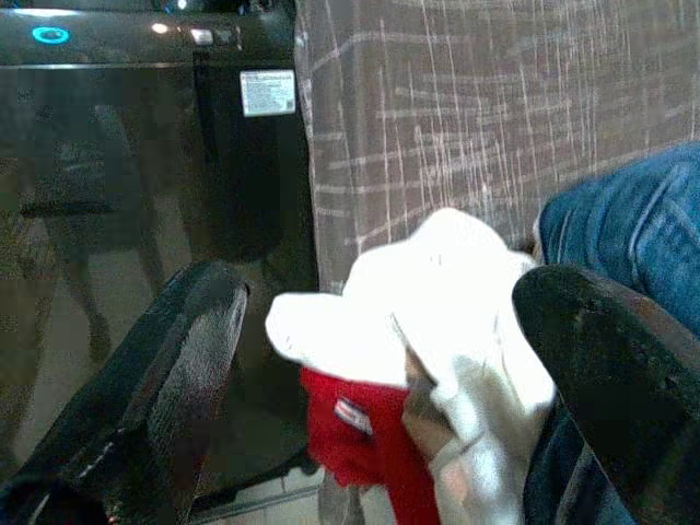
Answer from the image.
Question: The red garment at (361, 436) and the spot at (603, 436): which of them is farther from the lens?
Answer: I'd go with the red garment at (361, 436).

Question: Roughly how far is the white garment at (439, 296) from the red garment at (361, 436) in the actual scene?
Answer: Straight line: 84 mm.

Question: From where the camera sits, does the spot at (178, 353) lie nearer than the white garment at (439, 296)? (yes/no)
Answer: yes

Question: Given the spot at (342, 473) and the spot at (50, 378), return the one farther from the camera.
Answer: The spot at (50, 378) is the more distant one.

